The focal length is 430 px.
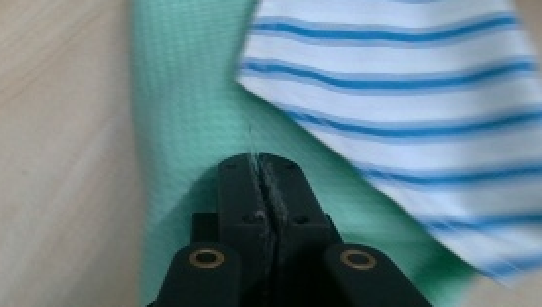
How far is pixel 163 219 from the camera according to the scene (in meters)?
0.102

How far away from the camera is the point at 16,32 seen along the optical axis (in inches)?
5.33

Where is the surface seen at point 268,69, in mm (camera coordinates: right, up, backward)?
(-1, 27, -139)

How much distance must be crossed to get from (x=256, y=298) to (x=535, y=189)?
0.389 ft

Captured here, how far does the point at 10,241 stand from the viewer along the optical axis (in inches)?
4.52

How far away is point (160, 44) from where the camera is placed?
5.41 inches

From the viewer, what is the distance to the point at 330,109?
14.4cm

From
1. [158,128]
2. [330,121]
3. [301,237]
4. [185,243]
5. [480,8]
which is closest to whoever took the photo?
[301,237]

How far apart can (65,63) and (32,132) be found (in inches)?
1.02

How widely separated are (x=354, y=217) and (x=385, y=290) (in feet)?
0.217

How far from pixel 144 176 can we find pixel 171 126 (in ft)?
0.087

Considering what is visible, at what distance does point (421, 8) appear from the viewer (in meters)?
0.164

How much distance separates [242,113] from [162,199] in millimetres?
34

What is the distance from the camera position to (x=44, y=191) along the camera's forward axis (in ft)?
0.397

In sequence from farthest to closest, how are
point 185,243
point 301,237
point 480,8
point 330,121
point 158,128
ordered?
point 480,8, point 330,121, point 158,128, point 185,243, point 301,237

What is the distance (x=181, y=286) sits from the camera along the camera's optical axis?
6.3 cm

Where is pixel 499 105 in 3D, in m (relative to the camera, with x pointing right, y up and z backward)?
(0.078, 0.016, -0.157)

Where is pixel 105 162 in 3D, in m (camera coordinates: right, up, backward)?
(-0.052, -0.003, -0.128)

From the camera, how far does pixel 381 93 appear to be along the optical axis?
0.151 m

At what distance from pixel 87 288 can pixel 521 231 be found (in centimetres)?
13.8

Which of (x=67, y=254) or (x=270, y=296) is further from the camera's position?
(x=67, y=254)

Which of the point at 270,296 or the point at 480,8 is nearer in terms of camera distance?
the point at 270,296

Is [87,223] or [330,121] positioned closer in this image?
[87,223]
